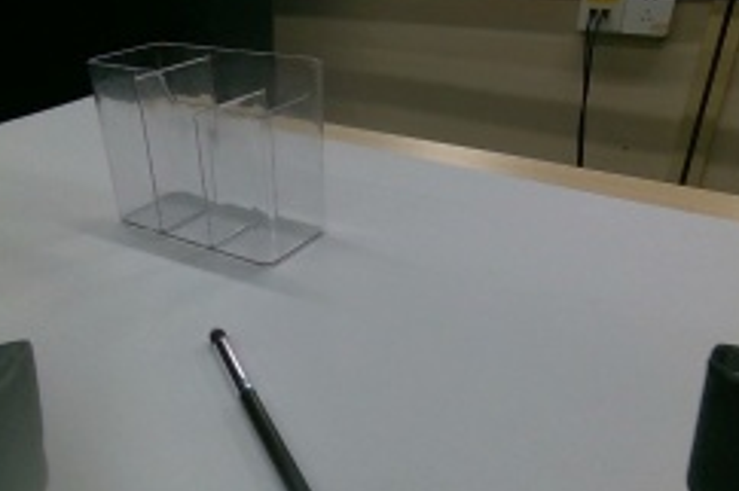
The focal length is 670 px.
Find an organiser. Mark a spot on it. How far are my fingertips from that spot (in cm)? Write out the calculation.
Where the fingertips would meet: pixel (357, 358), depth ≈ 11.2 cm
Organiser: pixel (209, 111), depth ≈ 33.6 cm
Forward = object depth − fingertip depth = 33.6 − 11.2 = 22.4 cm
Right of the fingertips ≈ -5.7 cm
Down from the fingertips ≈ -11.2 cm
Straight-line distance = √(forward² + right² + down²) = √(22.4² + (-5.7)² + (-11.2)²) = 25.7 cm
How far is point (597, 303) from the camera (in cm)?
32.1
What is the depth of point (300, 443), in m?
0.249
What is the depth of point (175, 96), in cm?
34.7
